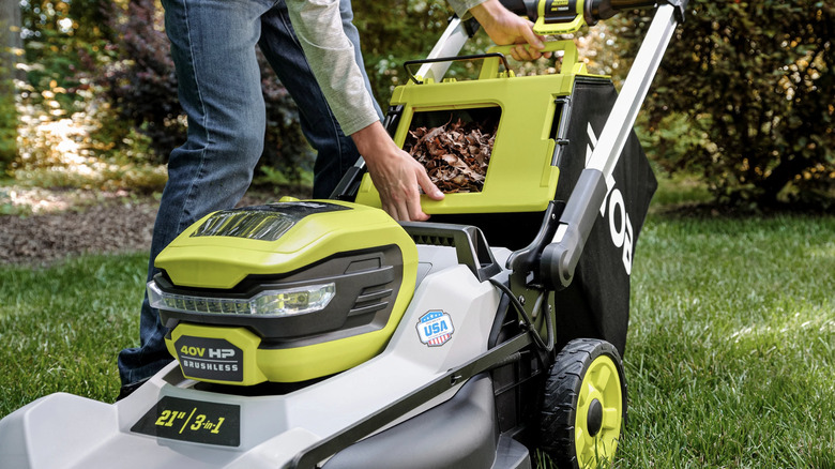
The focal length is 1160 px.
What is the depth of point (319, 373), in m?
1.428
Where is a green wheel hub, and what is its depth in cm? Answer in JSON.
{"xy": [598, 413], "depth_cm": 168.8}
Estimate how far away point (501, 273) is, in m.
1.617
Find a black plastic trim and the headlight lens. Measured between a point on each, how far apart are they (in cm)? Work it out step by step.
Black plastic trim: at (319, 326), depth ≈ 142.3 cm
Headlight lens: at (251, 304), depth ≈ 138.8 cm
Offset in the image plane ≈ 8.4 cm
Depth offset = 142.3 - 138.8 = 3.5 cm
Distance = √(offset in the image plane² + depth offset²) = √(8.4² + 3.5²) = 9.1 cm
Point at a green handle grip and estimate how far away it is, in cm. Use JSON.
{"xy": [548, 48], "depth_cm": 196.6}
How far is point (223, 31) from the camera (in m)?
1.716
